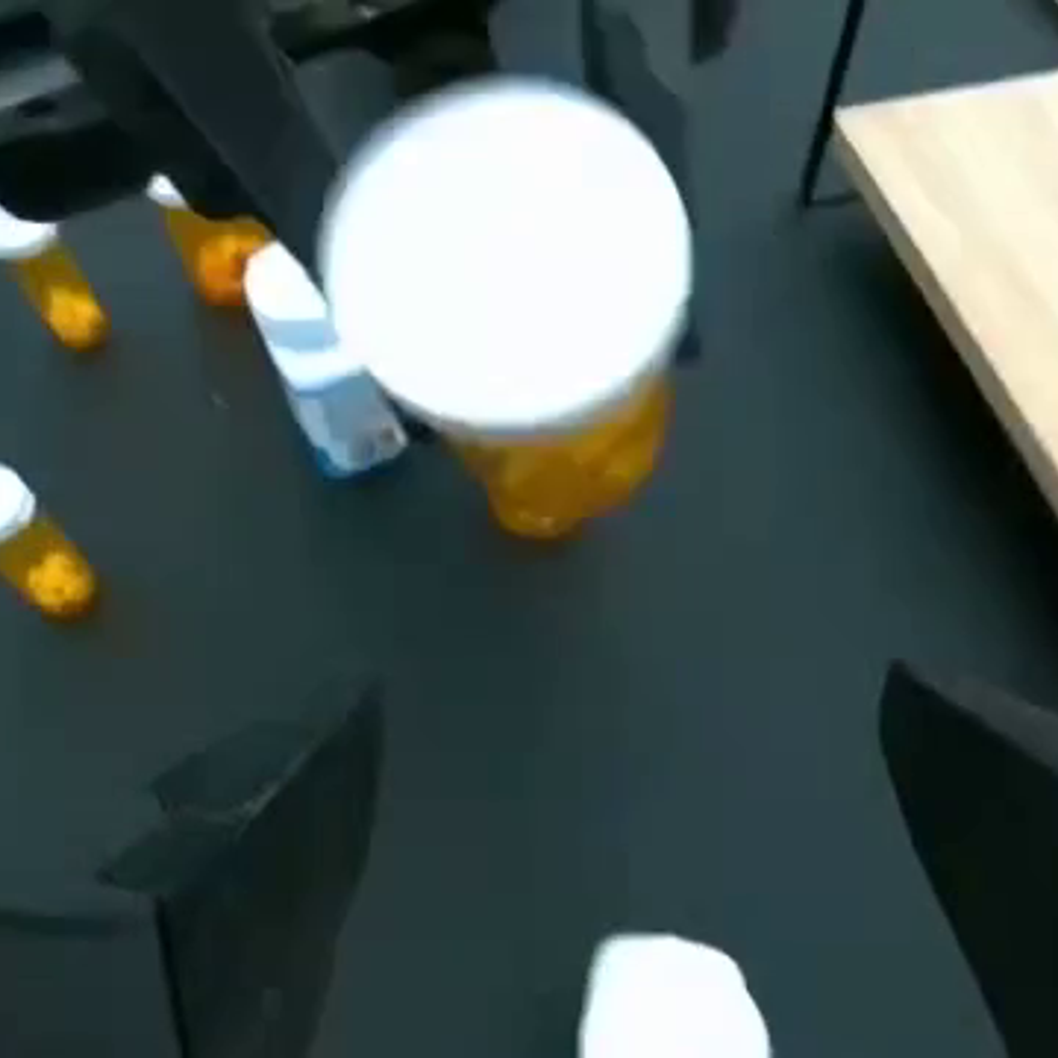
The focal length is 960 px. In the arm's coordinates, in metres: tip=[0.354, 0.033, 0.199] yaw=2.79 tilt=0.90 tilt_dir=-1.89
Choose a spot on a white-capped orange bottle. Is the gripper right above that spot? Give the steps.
White-capped orange bottle: pixel (42, 263)
Spot straight below the gripper: (605, 948)
Gap right in the image: about -0.216 m
Gap up in the image: about 0.247 m
Image right, in the arm's axes = (cos(yaw), sin(yaw)) = (cos(2.79), sin(2.79)) = (-0.939, 0.344)
Image up, in the arm's axes = (-sin(yaw), cos(yaw)) = (-0.344, -0.939)
Move = gap right * image right + gap up * image up = -0.216 * (-0.939, 0.344) + 0.247 * (-0.344, -0.939) = (0.118, -0.306) m
Goal = tip + move = (0.354, 0.033) + (0.118, -0.306) = (0.472, -0.273) m
Length of the move = sqrt(0.118^2 + (-0.306)^2) = 0.328 m
Lined up (within 0.02 m)? 0.328 >= 0.02, so no
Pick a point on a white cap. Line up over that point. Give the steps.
White cap: pixel (506, 245)
Spot straight below the gripper: (605, 948)
Gap right in the image: about -0.014 m
Gap up in the image: about 0.052 m
Image right, in the arm's axes = (cos(yaw), sin(yaw)) = (cos(2.79), sin(2.79)) = (-0.939, 0.344)
Image up, in the arm's axes = (-sin(yaw), cos(yaw)) = (-0.344, -0.939)
Move = gap right * image right + gap up * image up = -0.014 * (-0.939, 0.344) + 0.052 * (-0.344, -0.939) = (-0.005, -0.054) m
Goal = tip + move = (0.354, 0.033) + (-0.005, -0.054) = (0.349, -0.021) m
Length of the move = sqrt((-0.005)^2 + (-0.054)^2) = 0.054 m
Lined up before the move (within 0.02 m)? 0.054 >= 0.02, so no
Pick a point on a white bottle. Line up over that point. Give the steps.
White bottle: pixel (342, 409)
Spot straight below the gripper: (605, 948)
Gap right in the image: about -0.090 m
Gap up in the image: about 0.175 m
Image right, in the arm's axes = (cos(yaw), sin(yaw)) = (cos(2.79), sin(2.79)) = (-0.939, 0.344)
Image up, in the arm's axes = (-sin(yaw), cos(yaw)) = (-0.344, -0.939)
Move = gap right * image right + gap up * image up = -0.090 * (-0.939, 0.344) + 0.175 * (-0.344, -0.939) = (0.024, -0.195) m
Goal = tip + move = (0.354, 0.033) + (0.024, -0.195) = (0.378, -0.162) m
Length of the move = sqrt(0.024^2 + (-0.195)^2) = 0.196 m
Lined up before the move (within 0.02 m)? 0.196 >= 0.02, so no
